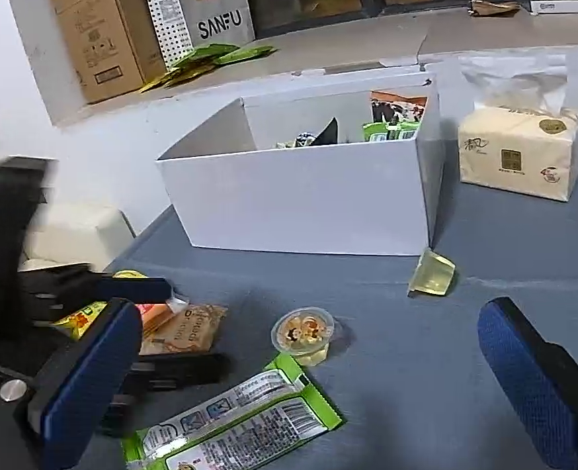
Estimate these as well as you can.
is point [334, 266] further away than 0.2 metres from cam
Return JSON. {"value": true}
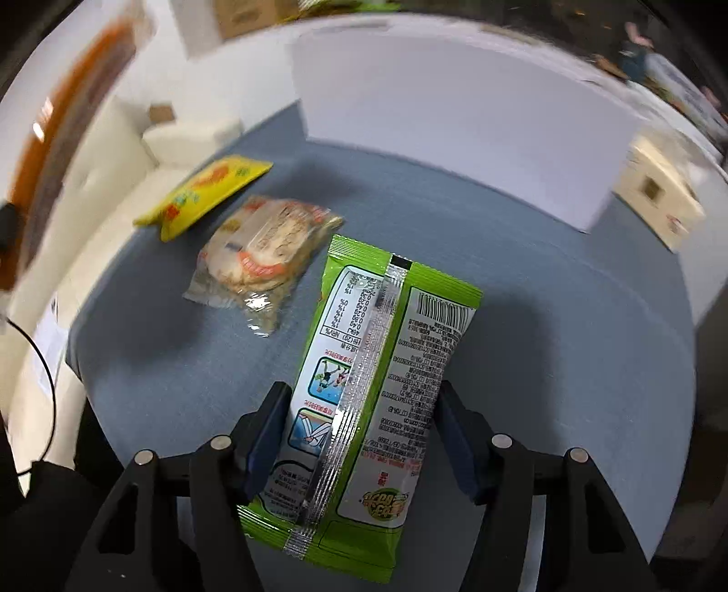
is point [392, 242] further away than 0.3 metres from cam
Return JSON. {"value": false}
